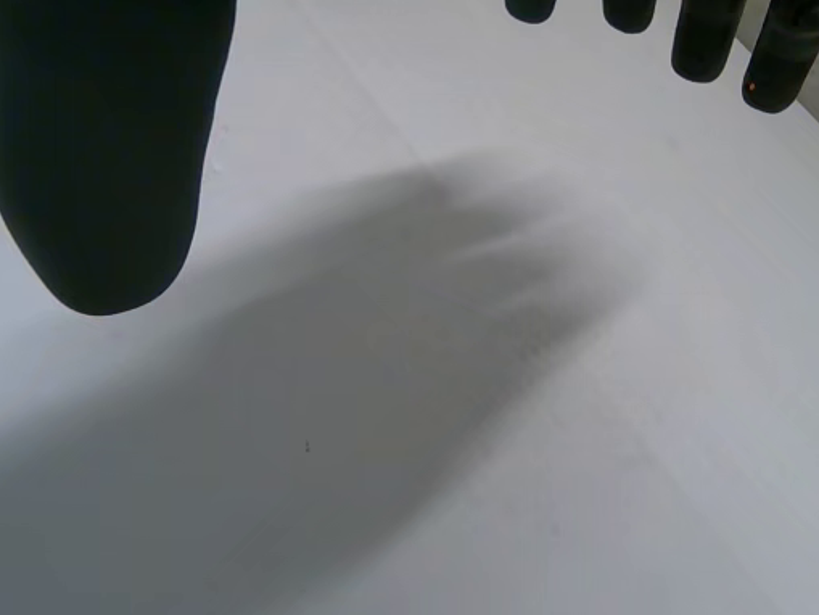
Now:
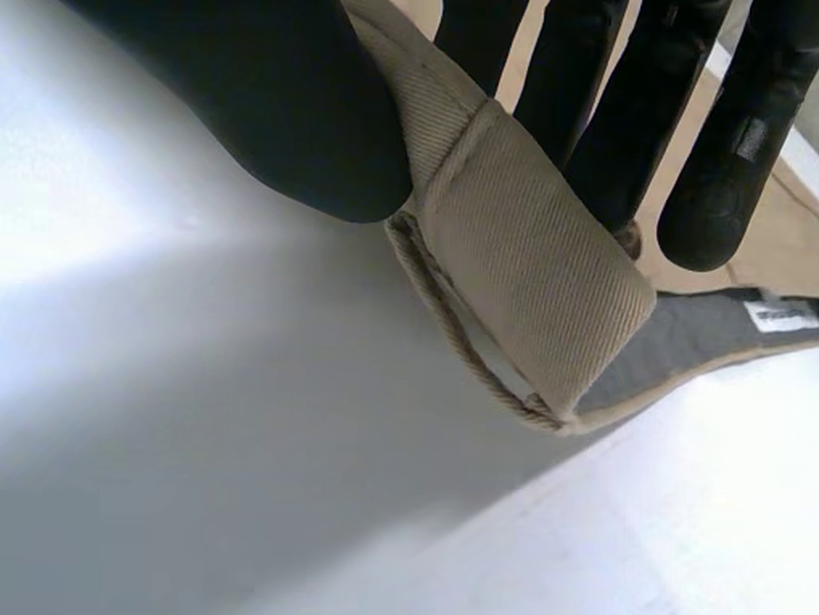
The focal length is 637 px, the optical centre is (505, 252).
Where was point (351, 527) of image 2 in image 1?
[381, 400]
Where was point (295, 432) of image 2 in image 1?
[327, 329]
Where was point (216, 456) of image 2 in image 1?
[267, 348]
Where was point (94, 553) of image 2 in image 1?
[187, 418]
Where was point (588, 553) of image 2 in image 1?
[577, 419]
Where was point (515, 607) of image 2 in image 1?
[520, 459]
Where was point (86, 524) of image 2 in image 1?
[177, 398]
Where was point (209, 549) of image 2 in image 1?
[273, 416]
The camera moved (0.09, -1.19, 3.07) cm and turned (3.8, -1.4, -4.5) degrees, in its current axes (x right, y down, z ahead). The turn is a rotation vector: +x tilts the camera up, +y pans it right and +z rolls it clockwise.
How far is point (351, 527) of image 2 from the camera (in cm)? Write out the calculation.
Same point in image 1: (381, 400)
Lens distortion: small
With the camera's turn undone = (381, 400) rotated by (-3.8, 1.4, 4.5) degrees = (382, 435)
Shift in y = 435 - 527 = -92 px
Pixels from centre = 435 - 252 = 183 px
Depth = (focal length * move down - pixels from centre * move ahead) / shift = (637 * (-1.19) - 183 * 3.07) / (-92) = (-758.03 - 561.81) / (-92) = -1319.84 / (-92) = 14.3 cm
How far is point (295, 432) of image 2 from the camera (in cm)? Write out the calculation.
Same point in image 1: (327, 329)
Lens distortion: small
With the camera's turn undone = (327, 329) rotated by (-3.8, 1.4, 4.5) degrees = (335, 358)
Shift in y = 358 - 432 = -74 px
Pixels from centre = 358 - 252 = 106 px
Depth = (focal length * move down - pixels from centre * move ahead) / shift = (637 * (-1.19) - 106 * 3.07) / (-74) = (-758.03 - 325.42) / (-74) = -1083.45 / (-74) = 14.6 cm
